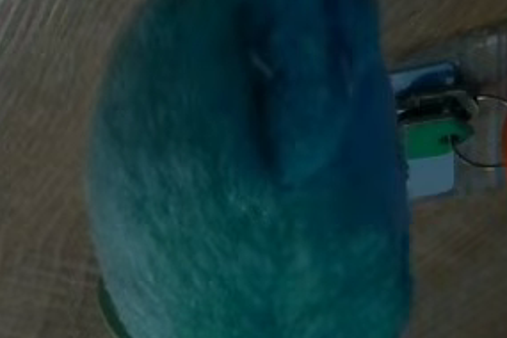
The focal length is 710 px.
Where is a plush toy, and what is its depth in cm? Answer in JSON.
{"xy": [249, 216], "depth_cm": 6.7}
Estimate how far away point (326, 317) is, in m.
0.073
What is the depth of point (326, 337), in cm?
7.4
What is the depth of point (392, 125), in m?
0.074
